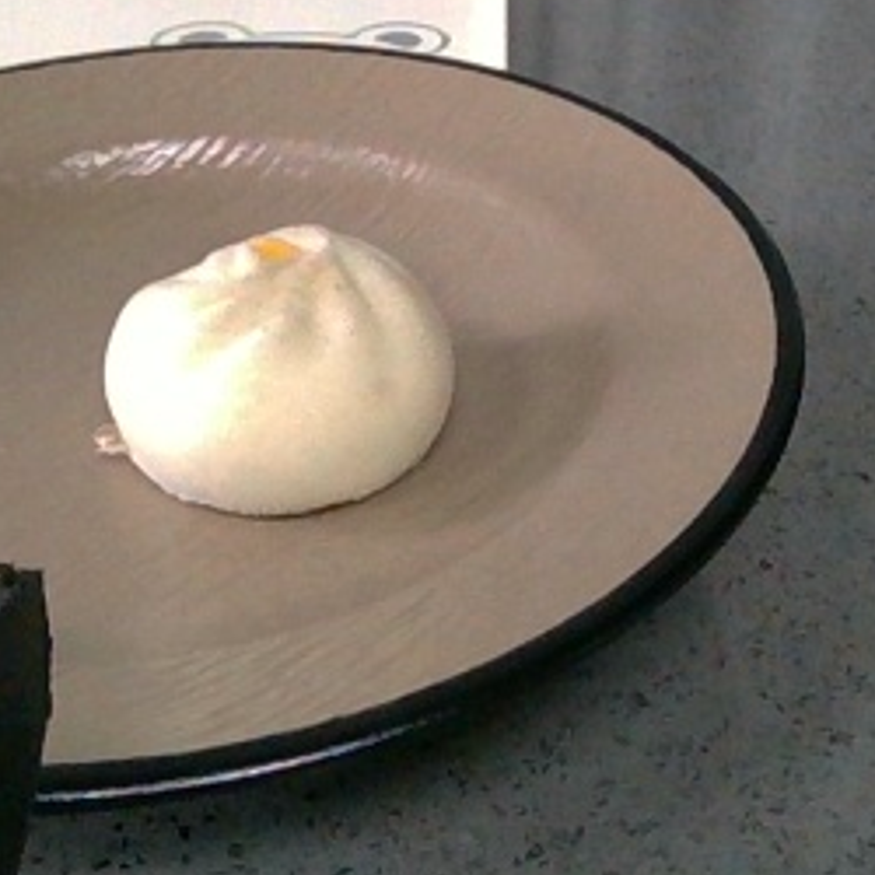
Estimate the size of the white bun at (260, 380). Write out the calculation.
True span: about 6.0 cm
Endpoints: (114, 417), (450, 333)
Apparent span = sqrt((450 - 114)^2 + (417 - 333)^2) = 346 px
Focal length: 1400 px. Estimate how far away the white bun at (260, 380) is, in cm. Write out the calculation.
Depth = focal length * true span / apparent span = 1400 * 6.0 / 346 = 24.3 cm
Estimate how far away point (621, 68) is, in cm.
48.6
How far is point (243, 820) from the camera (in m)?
0.207
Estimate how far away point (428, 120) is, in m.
0.327
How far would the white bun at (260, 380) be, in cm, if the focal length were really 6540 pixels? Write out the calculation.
Depth = focal length * true span / apparent span = 6540 * 6.0 / 346 = 113.4 cm
